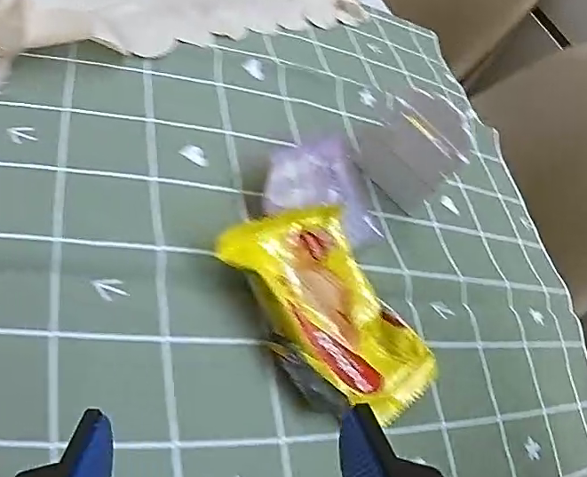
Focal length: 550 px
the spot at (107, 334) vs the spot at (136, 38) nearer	spot at (107, 334)
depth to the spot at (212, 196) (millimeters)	295
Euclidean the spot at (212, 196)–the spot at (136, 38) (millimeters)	132
